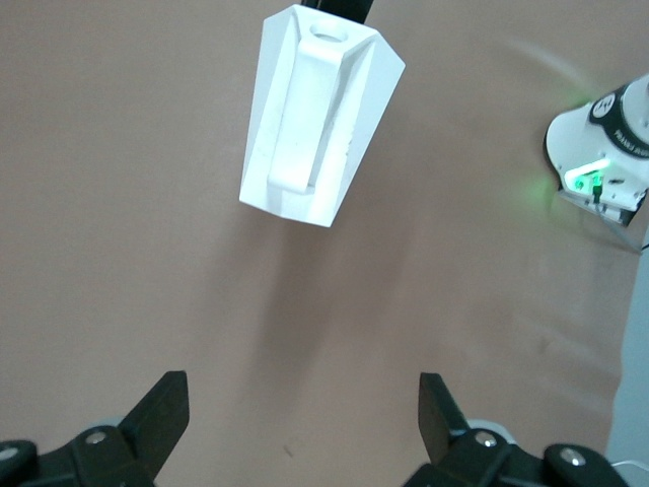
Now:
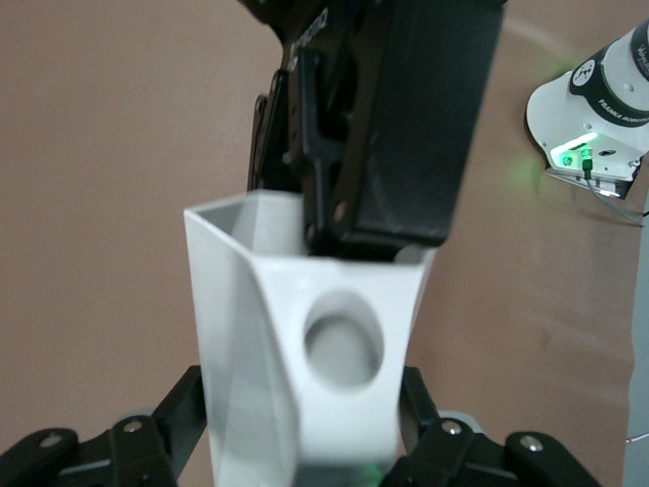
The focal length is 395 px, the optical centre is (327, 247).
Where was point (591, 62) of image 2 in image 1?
[612, 97]
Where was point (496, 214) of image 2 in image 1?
[509, 226]
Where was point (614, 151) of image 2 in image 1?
[622, 181]
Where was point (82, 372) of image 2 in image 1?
[121, 325]
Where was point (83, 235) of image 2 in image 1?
[135, 200]
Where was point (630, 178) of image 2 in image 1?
[634, 208]
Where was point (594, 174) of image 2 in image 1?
[602, 200]
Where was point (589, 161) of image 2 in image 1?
[599, 188]
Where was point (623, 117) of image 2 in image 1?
[634, 149]
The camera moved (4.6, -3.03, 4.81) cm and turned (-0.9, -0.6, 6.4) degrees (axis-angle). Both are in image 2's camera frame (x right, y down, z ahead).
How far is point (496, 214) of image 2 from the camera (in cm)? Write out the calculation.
In image 1: (509, 226)
Lens distortion: small
Corrected for the turn = (509, 226) rotated by (0.9, 0.6, -6.4) degrees = (510, 199)
Shift in y = 199 - 214 = -15 px
Pixels from centre = 199 - 247 = -48 px
Depth = (focal length * move down - pixels from centre * move ahead) / shift = (395 * (-3.03) - (-48) * 4.81) / (-15) = (-1196.85 - (-230.88)) / (-15) = -965.97 / (-15) = 64.4 cm
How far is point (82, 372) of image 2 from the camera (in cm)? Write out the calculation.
In image 1: (121, 325)
Lens distortion: small
Corrected for the turn = (121, 325) rotated by (0.9, 0.6, -6.4) degrees = (136, 340)
Shift in x = 136 - 82 = 54 px
Pixels from centre = 136 - 327 = -191 px
Depth = (focal length * move right - pixels from centre * move ahead) / shift = (395 * 4.6 - (-191) * 4.81) / 54 = (1817 - (-918.71)) / 54 = 2735.71 / 54 = 50.7 cm
